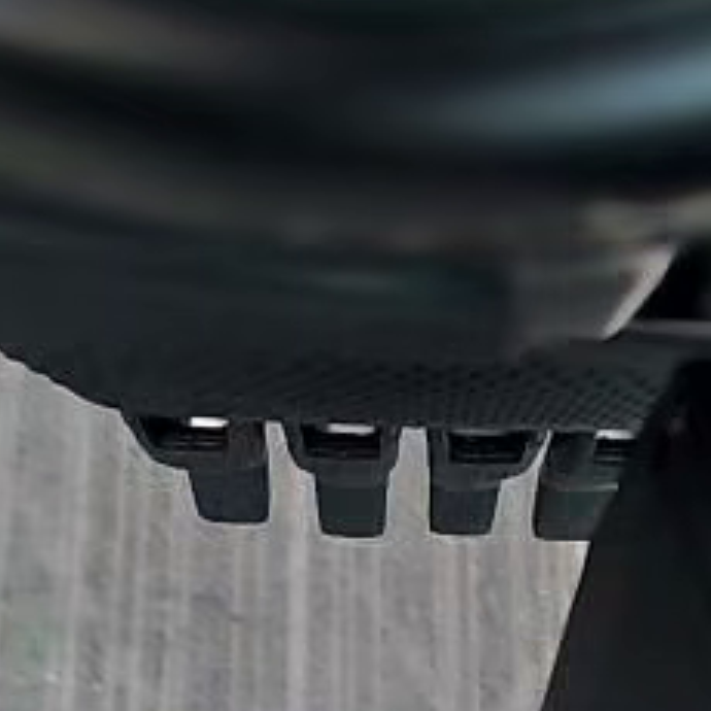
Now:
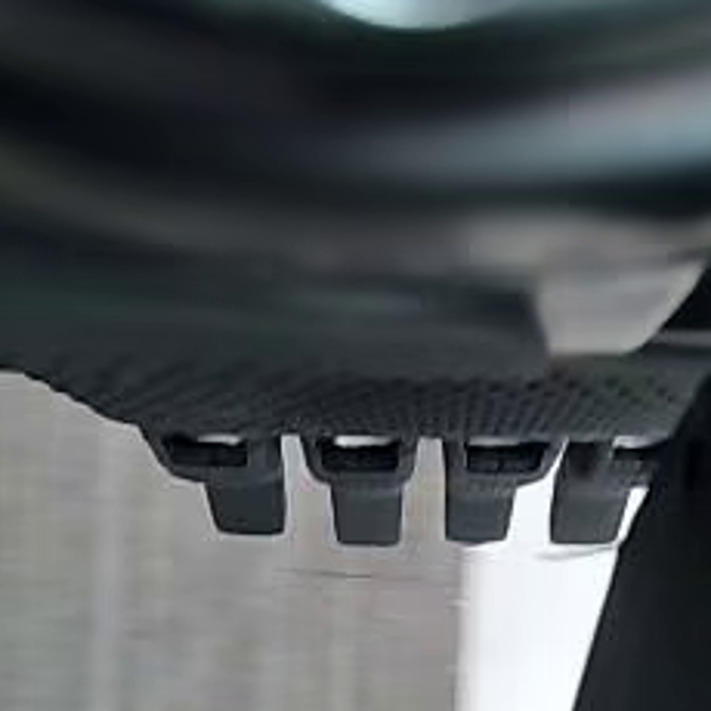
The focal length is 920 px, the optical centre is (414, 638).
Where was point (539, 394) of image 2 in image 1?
on the gripper
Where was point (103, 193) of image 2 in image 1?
on the gripper
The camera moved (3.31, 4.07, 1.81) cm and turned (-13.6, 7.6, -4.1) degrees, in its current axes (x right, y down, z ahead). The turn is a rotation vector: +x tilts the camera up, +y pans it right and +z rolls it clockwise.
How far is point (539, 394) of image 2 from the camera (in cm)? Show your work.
In image 1: it moves with the camera, so can't triangulate
Depth ≈ 7.2 cm
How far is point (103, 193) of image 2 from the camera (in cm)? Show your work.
In image 1: it moves with the camera, so can't triangulate
Depth ≈ 4.9 cm
